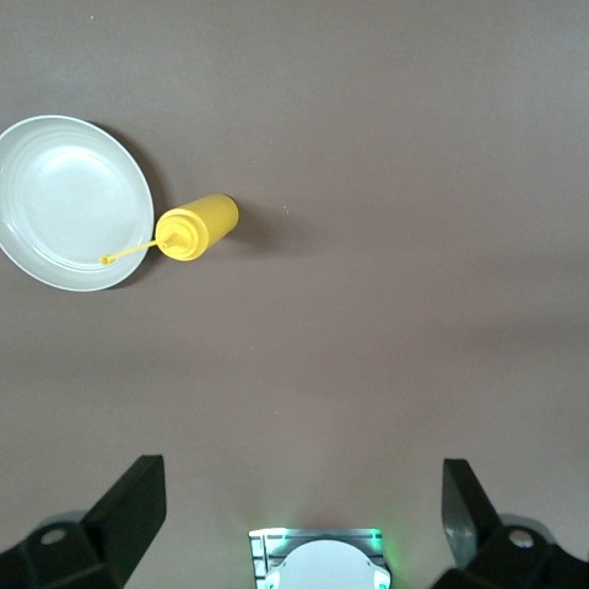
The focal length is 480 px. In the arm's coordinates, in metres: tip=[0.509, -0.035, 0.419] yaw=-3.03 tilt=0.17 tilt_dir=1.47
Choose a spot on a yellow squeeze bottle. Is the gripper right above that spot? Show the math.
Yellow squeeze bottle: pixel (190, 227)
Where the gripper would land: (338, 250)
Offset right in the picture: about -0.124 m
Offset up in the picture: about 0.049 m
Picture right, in the arm's axes = (cos(yaw), sin(yaw)) = (cos(-3.03), sin(-3.03)) = (-0.994, -0.111)
Picture up, in the arm's axes = (-sin(yaw), cos(yaw)) = (0.111, -0.994)
Move = offset right * picture right + offset up * picture up = -0.124 * (-0.994, -0.111) + 0.049 * (0.111, -0.994) = (0.129, -0.035) m
New position = tip + move = (0.509, -0.035) + (0.129, -0.035) = (0.638, -0.070) m
Distance to move = sqrt(0.129^2 + (-0.035)^2) = 0.134 m
Lined up (within 0.02 m)? 0.134 >= 0.02, so no
